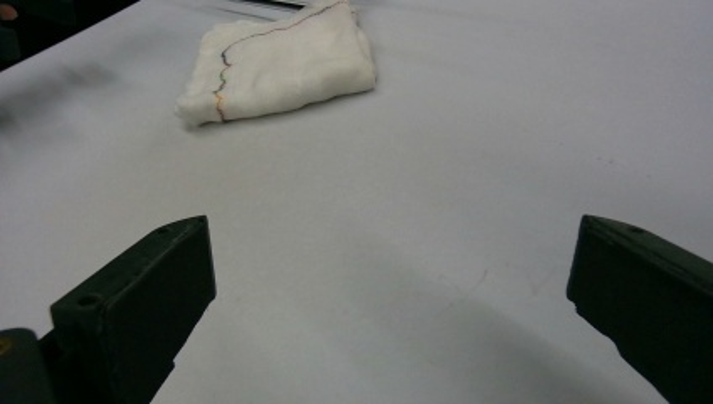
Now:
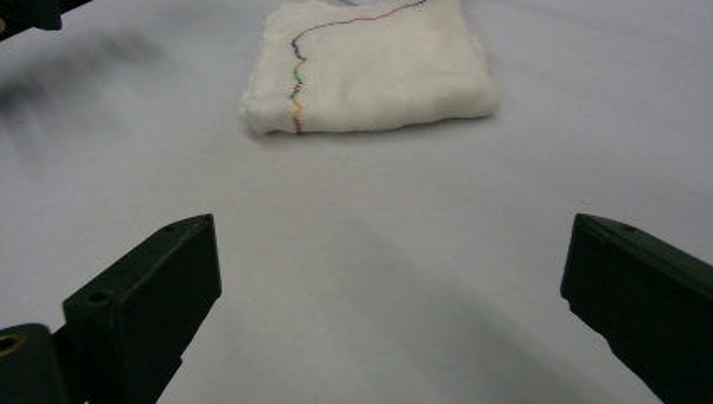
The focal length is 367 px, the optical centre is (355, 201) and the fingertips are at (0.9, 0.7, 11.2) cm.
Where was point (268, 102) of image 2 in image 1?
[196, 98]
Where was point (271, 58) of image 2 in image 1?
[204, 67]
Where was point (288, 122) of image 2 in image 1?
[213, 112]
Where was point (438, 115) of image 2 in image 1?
[327, 92]
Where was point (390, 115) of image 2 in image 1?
[290, 96]
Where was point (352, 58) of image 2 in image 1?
[265, 58]
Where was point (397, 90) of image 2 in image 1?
[295, 76]
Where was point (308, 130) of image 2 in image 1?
[231, 118]
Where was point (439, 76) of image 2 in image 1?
[327, 62]
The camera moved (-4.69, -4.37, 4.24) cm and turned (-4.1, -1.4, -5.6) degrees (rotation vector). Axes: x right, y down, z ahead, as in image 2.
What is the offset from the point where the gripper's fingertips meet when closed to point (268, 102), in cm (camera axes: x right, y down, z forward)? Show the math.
In image 1: (196, 98)
Lens distortion: small
Corrected for the turn = (196, 98) rotated by (4.1, 1.4, 5.6) degrees = (215, 55)
Parallax in x = 215 - 268 = -53 px
Pixels from centre = 215 - 355 = -140 px
Depth = (focal length * move right - pixels from centre * move ahead) / parallax = (367 * (-4.69) - (-140) * 4.24) / (-53) = (-1721.23 - (-593.6)) / (-53) = -1127.63 / (-53) = 21.3 cm
Right of the camera = (x - centre x) * depth / focal length = (268 - 355) * 21.3 / 367 = -5.0 cm
Down from the camera = (y - centre y) * depth / focal length = (102 - 201) * 21.3 / 367 = -5.7 cm
Offset = (right, down, depth) - fingertips = (-5.0, -5.7, 21.3) - (0.9, 0.7, 11.2) = (-5.9, -6.4, 10.1) cm
Would closing now pinch that exact spot? no
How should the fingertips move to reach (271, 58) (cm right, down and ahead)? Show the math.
In image 1: (204, 67)
Lens distortion: small
Corrected for the turn = (204, 67) rotated by (4.1, 1.4, 5.6) degrees = (225, 24)
Parallax in x = 225 - 271 = -46 px
Pixels from centre = 225 - 355 = -130 px
Depth = (focal length * move right - pixels from centre * move ahead) / parallax = (367 * (-4.69) - (-130) * 4.24) / (-46) = (-1721.23 - (-551.2)) / (-46) = -1170.03 / (-46) = 25.4 cm
Right of the camera = (x - centre x) * depth / focal length = (271 - 355) * 25.4 / 367 = -5.8 cm
Down from the camera = (y - centre y) * depth / focal length = (58 - 201) * 25.4 / 367 = -9.9 cm
Offset = (right, down, depth) - fingertips = (-5.8, -9.9, 25.4) - (0.9, 0.7, 11.2) = (-6.7, -10.6, 14.2) cm
Would closing now pinch that exact spot? no
